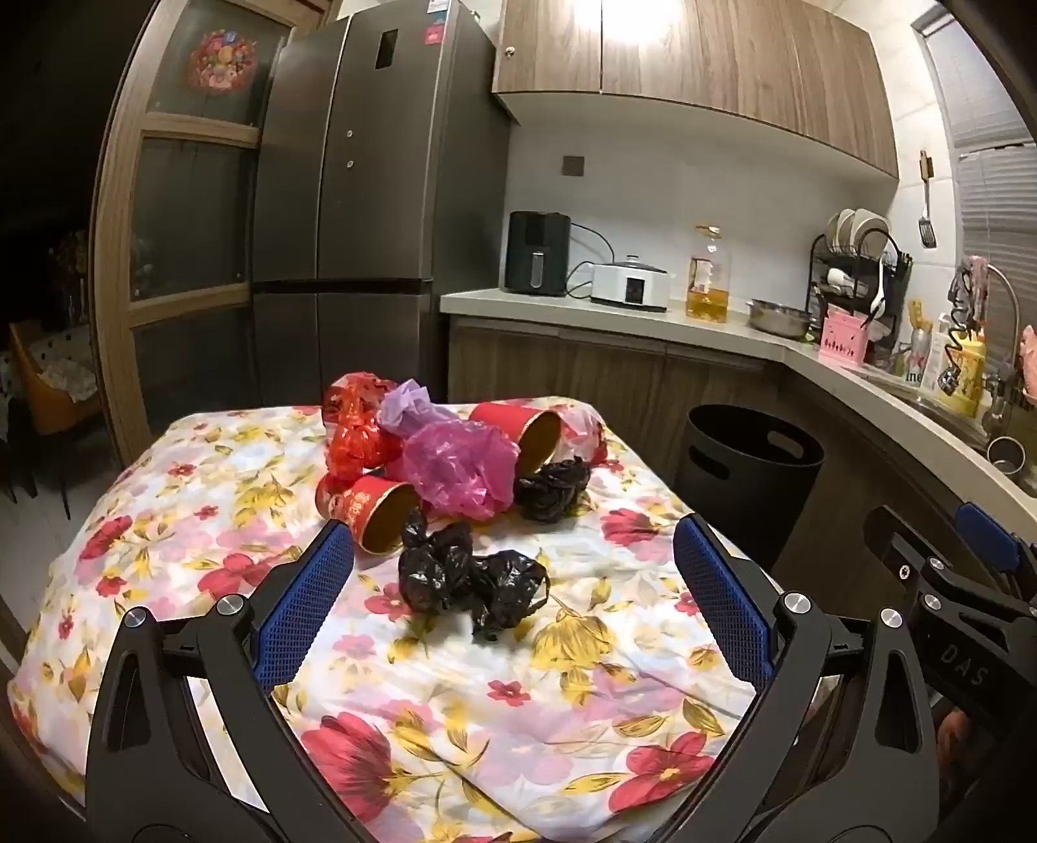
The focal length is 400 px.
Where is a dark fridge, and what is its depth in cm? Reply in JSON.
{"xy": [363, 195], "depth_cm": 90.3}
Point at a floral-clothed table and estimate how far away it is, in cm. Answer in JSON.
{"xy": [519, 720], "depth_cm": 20.0}
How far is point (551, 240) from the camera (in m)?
1.276
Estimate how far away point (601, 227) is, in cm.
141.2
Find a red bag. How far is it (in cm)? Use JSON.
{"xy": [354, 445], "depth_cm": 33.9}
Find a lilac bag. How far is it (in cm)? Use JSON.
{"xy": [406, 406], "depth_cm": 33.9}
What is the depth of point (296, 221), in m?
0.979
